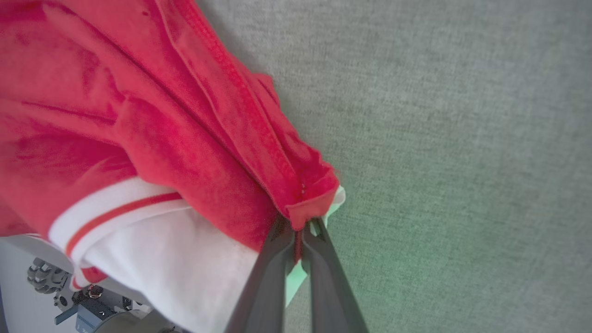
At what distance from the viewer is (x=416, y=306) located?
0.338 ft

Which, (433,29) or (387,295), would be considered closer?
(433,29)

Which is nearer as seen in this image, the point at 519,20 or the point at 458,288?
the point at 519,20

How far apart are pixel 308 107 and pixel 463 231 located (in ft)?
0.267

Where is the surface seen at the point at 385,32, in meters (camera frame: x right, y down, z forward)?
(0.034, -0.050, 0.085)

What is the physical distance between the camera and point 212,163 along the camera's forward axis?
0.090m

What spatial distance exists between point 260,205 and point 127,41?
84 mm

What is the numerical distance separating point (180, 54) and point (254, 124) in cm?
3.8

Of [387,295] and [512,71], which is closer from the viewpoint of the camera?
[512,71]

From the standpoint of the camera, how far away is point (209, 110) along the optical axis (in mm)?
89

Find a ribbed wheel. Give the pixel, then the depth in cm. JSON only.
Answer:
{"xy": [44, 276], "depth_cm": 39.4}

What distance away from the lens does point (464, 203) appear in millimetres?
91

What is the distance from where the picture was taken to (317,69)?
3.60 inches

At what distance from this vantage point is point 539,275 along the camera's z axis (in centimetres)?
8.9

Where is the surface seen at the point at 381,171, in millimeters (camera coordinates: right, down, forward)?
(35, 2, 95)

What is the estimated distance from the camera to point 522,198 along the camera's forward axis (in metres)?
0.086

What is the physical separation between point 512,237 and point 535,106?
0.167 ft

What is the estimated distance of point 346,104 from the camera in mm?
92
